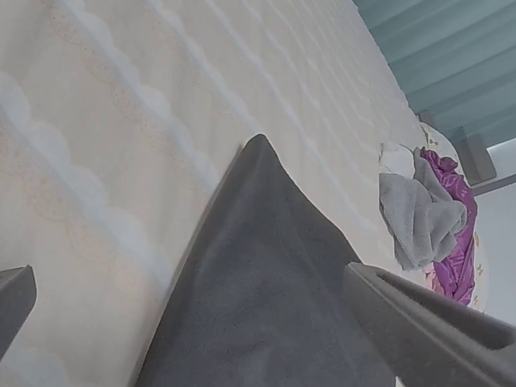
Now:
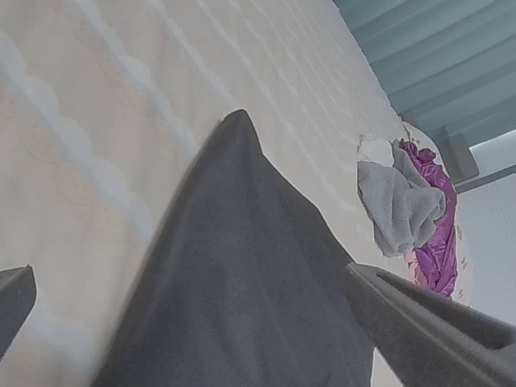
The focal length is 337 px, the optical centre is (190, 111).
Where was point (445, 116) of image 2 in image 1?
[463, 115]
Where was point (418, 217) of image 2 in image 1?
[439, 232]
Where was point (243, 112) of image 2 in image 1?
[263, 137]
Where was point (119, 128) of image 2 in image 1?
[136, 171]
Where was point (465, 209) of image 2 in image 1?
[483, 215]
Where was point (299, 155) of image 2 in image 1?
[322, 175]
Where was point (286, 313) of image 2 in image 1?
[308, 352]
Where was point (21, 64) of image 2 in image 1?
[26, 109]
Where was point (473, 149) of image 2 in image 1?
[491, 150]
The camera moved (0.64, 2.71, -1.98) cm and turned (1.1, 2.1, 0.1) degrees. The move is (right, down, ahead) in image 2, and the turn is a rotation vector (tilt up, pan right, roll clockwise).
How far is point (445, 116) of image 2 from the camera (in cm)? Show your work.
In image 1: (463, 115)
Lens distortion: too large to triangulate
Depth by eye ≈ 154.6 cm
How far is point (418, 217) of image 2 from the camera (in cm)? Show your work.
In image 1: (439, 232)
Lens distortion: too large to triangulate
Depth by eye ≈ 48.4 cm
